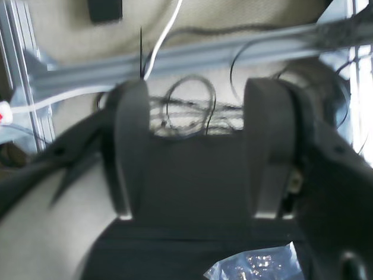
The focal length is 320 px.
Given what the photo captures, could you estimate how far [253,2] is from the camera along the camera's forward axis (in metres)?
0.54

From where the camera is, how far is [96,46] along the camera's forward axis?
2.010 ft

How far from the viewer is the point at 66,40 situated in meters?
0.62

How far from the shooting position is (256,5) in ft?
1.78

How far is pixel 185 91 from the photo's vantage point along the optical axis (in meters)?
0.61
